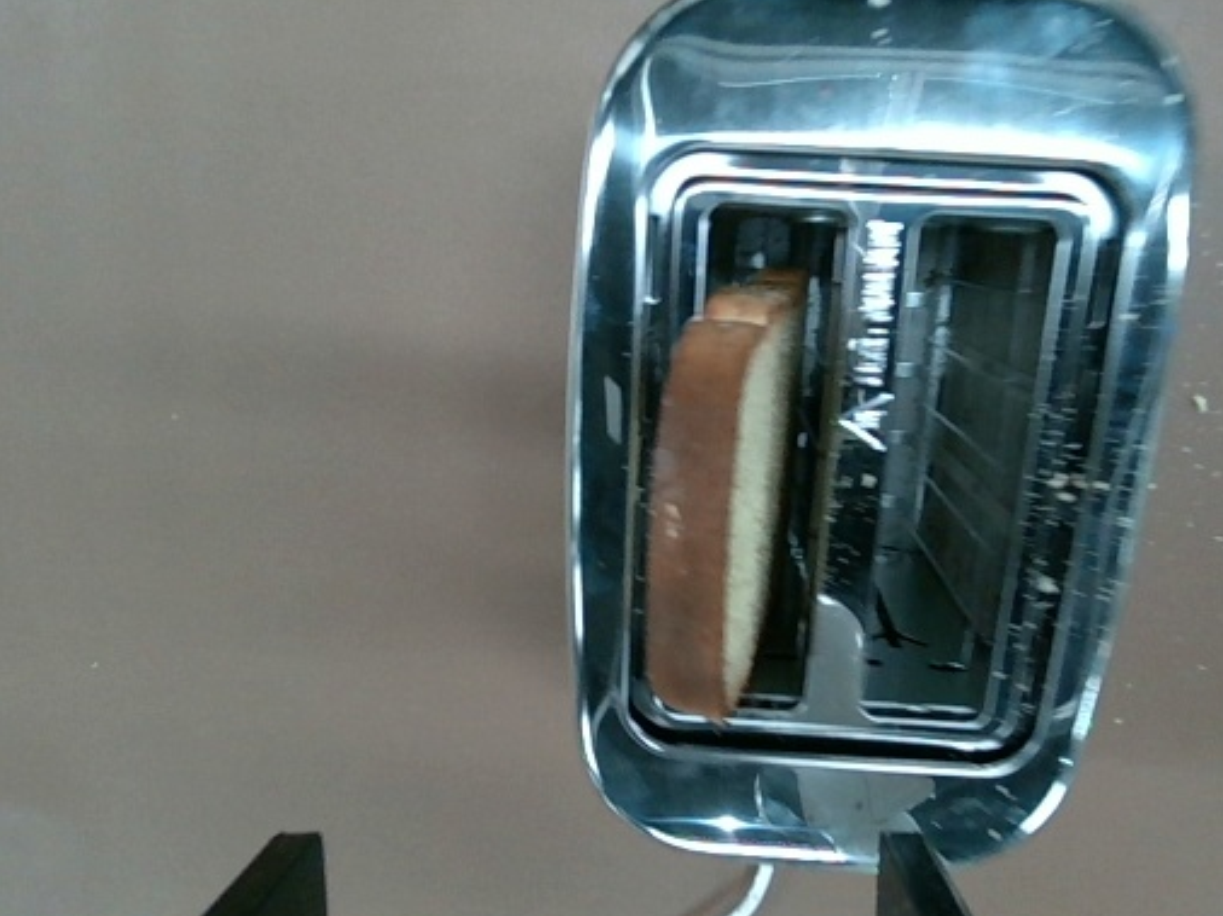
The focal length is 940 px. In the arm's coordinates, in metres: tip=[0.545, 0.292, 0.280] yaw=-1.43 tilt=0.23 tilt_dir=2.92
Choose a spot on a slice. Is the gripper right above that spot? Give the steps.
Slice: at (721, 428)
Where the gripper would land: (642, 675)
Offset right in the picture ≈ 0.019 m
Offset up in the picture ≈ 0.061 m
Picture right, in the arm's axes = (cos(yaw), sin(yaw)) = (cos(-1.43), sin(-1.43)) = (0.140, -0.990)
Picture up, in the arm's axes = (-sin(yaw), cos(yaw)) = (0.990, 0.140)
Move = offset right × picture right + offset up × picture up = 0.019 × (0.140, -0.990) + 0.061 × (0.990, 0.140) = (0.063, -0.010) m
New position = tip + move = (0.545, 0.292) + (0.063, -0.010) = (0.608, 0.282) m
Distance to move = √(0.063² + (-0.010)²) = 0.064 m
Lined up (within 0.02 m)? 0.064 ≥ 0.02, so no
